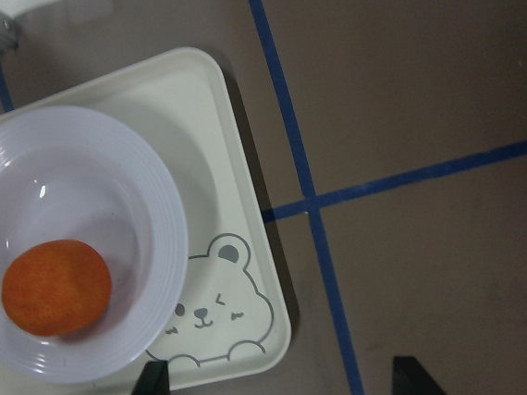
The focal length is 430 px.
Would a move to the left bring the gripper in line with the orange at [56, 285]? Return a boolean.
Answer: True
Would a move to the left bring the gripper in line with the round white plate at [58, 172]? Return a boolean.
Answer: True
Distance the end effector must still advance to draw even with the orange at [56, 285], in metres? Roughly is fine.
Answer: 0.15 m.
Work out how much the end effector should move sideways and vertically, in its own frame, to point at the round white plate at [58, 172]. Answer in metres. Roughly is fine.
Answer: 0.17 m to the left, then 0.07 m up.
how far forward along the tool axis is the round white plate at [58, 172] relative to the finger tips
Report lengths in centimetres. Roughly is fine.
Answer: 21 cm.
